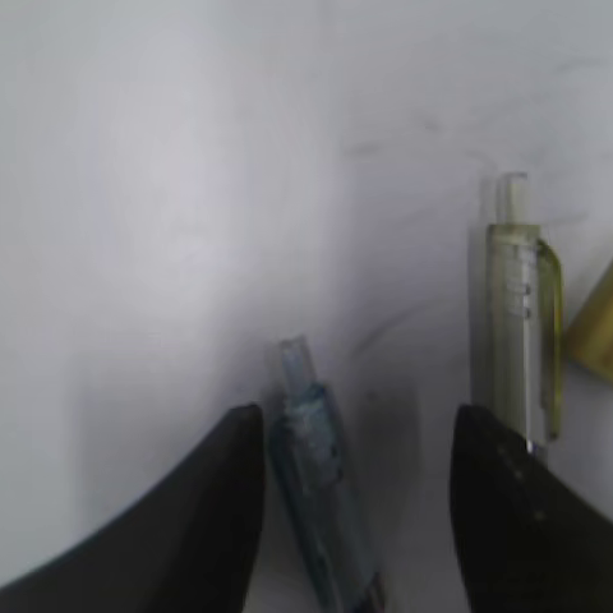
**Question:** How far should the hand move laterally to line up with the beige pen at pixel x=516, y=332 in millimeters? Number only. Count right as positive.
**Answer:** 34

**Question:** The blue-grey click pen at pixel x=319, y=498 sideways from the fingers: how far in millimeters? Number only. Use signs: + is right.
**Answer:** -8

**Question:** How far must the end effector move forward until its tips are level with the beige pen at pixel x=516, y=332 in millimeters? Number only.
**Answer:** 21

